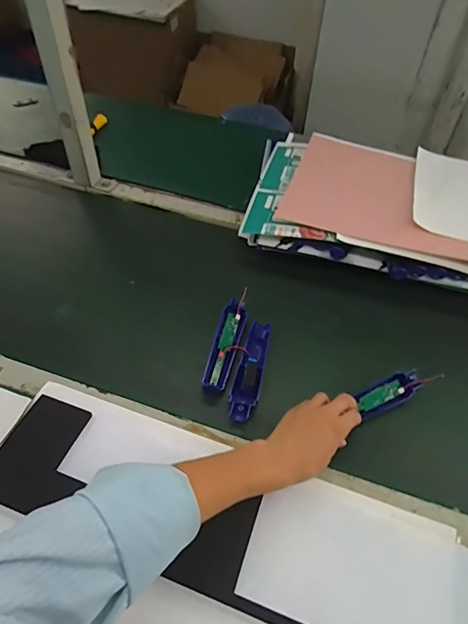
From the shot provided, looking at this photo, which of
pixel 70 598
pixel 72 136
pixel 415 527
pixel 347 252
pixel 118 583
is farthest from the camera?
pixel 72 136

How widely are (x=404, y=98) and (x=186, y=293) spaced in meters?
1.60

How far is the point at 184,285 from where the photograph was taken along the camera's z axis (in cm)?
95.9

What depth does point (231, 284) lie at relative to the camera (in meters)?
1.00

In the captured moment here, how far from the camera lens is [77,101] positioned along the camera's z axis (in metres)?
0.79

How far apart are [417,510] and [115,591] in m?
0.36

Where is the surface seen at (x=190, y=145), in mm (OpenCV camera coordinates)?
(-157, -595, 1527)

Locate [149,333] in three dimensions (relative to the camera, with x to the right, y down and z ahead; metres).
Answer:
(-0.186, 0.047, 0.940)

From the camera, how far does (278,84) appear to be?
7.747 feet

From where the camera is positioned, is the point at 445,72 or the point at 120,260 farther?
the point at 445,72

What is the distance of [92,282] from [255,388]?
0.42m

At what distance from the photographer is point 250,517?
1.582 ft

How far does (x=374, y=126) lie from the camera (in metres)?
2.04

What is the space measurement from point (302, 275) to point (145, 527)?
0.72 meters

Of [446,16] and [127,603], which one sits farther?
[446,16]

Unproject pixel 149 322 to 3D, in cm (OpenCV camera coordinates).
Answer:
(-18.6, 2.3, 93.4)

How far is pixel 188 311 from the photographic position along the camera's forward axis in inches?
38.46

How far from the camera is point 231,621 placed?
0.43 meters

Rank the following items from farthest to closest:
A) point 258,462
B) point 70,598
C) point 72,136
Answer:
point 72,136 → point 258,462 → point 70,598

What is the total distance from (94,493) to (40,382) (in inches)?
11.82

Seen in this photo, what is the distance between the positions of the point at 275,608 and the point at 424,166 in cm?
85.1

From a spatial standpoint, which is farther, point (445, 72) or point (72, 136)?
point (445, 72)

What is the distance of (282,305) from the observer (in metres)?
1.02
